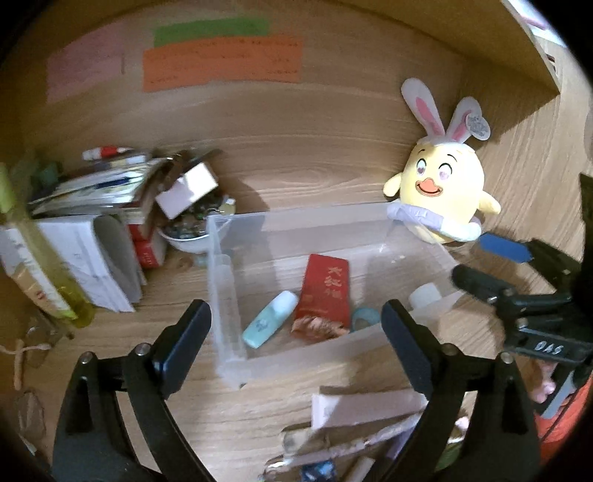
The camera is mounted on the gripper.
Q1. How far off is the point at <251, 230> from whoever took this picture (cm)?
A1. 25.8

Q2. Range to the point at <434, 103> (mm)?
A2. 273

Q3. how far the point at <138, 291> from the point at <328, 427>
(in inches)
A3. 10.1

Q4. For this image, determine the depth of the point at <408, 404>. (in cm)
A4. 16.3

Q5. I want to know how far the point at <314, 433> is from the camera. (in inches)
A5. 5.7

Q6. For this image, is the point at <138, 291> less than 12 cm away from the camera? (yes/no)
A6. no

